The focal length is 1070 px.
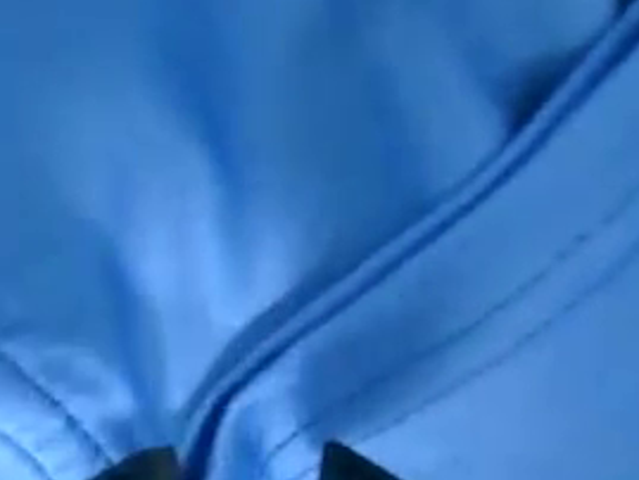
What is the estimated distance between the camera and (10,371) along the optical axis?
0.388ft

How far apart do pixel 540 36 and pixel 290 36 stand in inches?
1.19

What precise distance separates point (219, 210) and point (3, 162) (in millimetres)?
24

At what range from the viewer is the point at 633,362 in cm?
14.1

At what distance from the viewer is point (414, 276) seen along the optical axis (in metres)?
0.13

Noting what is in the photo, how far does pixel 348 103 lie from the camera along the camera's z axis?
11.7 cm

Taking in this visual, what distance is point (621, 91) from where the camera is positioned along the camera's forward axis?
0.13 metres

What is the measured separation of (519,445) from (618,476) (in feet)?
0.06

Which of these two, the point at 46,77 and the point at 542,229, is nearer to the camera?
the point at 46,77

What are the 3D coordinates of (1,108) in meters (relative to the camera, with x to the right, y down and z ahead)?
(-0.033, -0.013, 0.108)

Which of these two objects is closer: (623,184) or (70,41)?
(70,41)

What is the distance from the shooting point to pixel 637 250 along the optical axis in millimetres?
136

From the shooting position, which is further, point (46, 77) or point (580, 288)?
point (580, 288)

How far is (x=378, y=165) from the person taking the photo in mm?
121

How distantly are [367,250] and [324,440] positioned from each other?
0.081 feet

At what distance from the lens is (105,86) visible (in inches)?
4.32

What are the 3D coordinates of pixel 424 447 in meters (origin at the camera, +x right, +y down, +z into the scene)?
(0.013, 0.027, 0.137)

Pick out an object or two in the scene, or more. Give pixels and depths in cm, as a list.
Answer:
- blue shirt (200, 84): 11.2 cm
